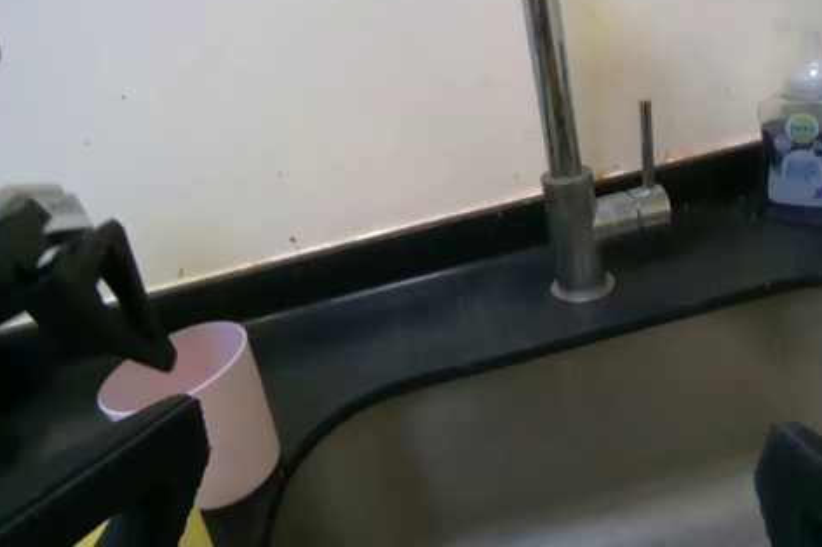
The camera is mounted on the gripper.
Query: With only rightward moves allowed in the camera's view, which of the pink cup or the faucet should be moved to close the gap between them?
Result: The pink cup.
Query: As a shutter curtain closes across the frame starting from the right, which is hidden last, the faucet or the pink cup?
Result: The pink cup.
